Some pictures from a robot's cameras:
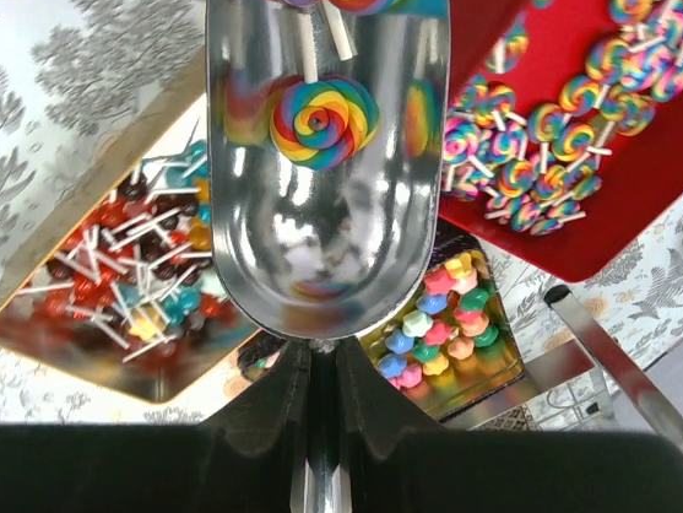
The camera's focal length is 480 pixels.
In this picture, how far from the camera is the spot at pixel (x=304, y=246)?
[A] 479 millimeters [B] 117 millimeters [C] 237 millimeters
B
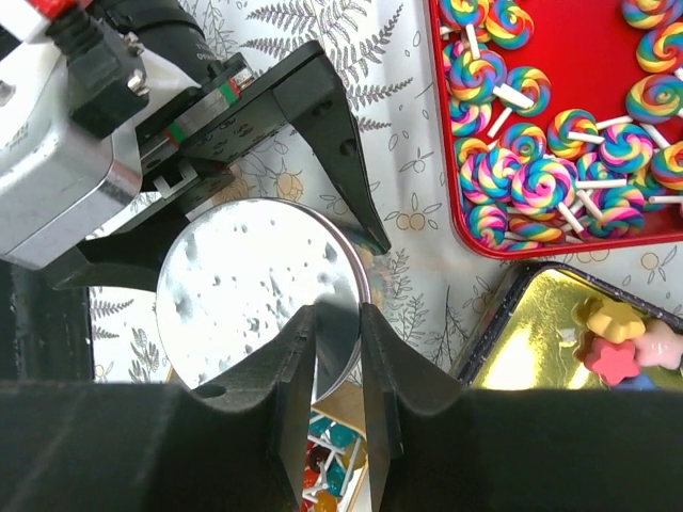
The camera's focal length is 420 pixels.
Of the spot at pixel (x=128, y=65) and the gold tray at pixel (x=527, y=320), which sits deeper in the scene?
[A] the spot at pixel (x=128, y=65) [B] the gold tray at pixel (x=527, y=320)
B
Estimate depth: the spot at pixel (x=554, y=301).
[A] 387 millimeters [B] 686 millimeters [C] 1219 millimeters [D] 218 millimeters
D
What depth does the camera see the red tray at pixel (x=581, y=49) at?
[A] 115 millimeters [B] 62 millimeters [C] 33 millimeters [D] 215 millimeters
D
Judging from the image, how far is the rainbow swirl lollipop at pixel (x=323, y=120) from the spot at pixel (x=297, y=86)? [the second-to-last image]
9 millimeters
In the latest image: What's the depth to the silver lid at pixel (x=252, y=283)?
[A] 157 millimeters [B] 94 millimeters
A
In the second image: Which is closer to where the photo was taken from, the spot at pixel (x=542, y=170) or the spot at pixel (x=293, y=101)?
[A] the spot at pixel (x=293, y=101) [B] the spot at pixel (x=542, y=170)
A
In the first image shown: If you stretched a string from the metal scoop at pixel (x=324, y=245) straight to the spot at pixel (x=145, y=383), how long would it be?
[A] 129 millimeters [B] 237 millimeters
B
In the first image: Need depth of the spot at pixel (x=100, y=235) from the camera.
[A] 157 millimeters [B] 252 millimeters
B
